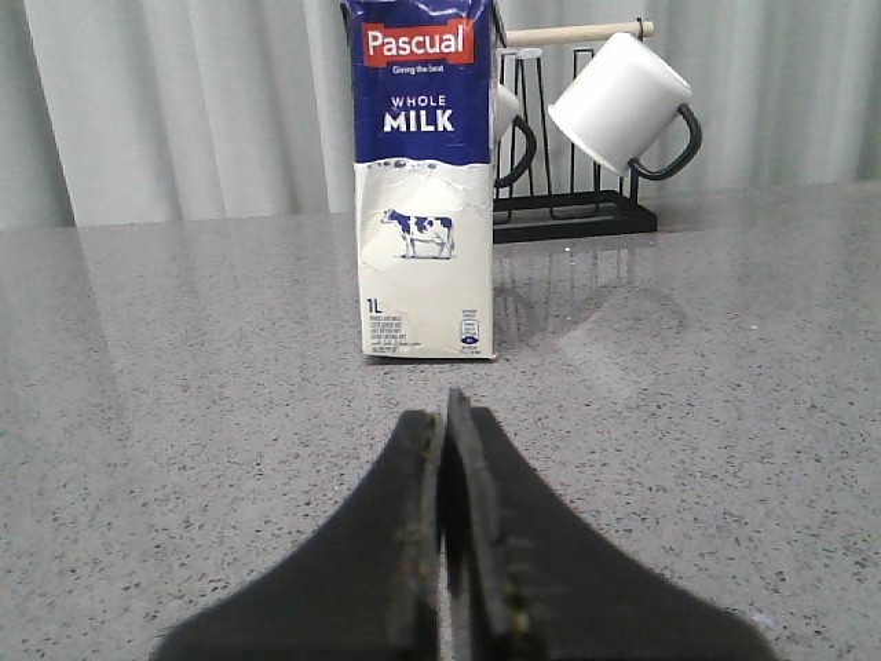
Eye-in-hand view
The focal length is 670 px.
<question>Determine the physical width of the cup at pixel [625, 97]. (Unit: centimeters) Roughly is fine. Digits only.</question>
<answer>12</answer>
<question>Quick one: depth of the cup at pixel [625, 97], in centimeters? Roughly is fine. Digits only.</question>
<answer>55</answer>
